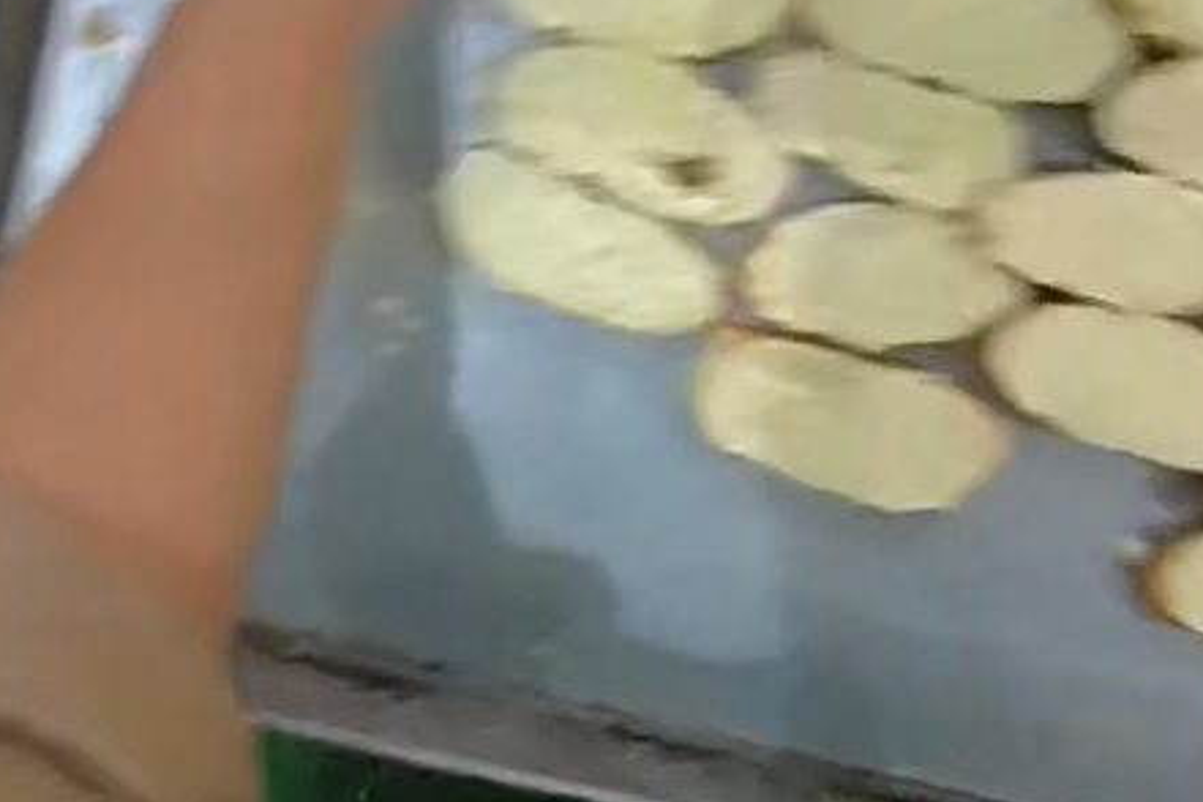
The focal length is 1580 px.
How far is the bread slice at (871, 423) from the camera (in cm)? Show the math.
Opposite edges: (690, 391), (1003, 466)
True size ≈ 10.7 cm
Size in the image = √((1003 − 690)² + (466 − 391)²) = 322 px
Depth = focal length × true size ÷ size in the image = 1580 × 10.7 ÷ 322 = 52.5 cm
